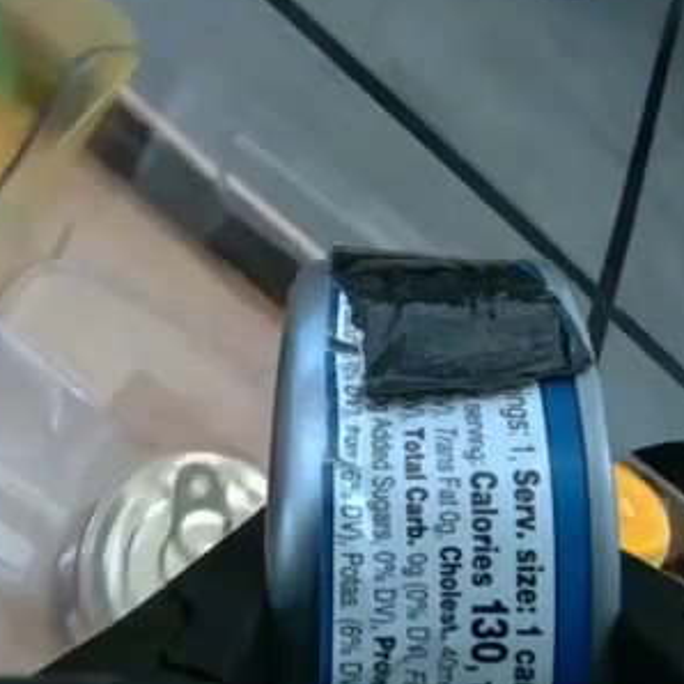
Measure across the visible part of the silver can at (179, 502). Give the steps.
Physical span ≈ 6.8 cm
Edge pixels: (74, 585), (237, 457)
Apparent span = √((237 − 74)² + (585 − 457)²) = 207 px
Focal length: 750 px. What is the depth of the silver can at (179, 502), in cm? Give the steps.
Depth = focal length × physical span ÷ apparent span = 750 × 6.8 ÷ 207 = 24.6 cm
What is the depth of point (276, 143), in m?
1.591
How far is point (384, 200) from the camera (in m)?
1.720
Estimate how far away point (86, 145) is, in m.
0.319
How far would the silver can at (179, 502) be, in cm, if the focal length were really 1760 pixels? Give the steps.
Depth = focal length × physical span ÷ apparent span = 1760 × 6.8 ÷ 207 = 57.8 cm
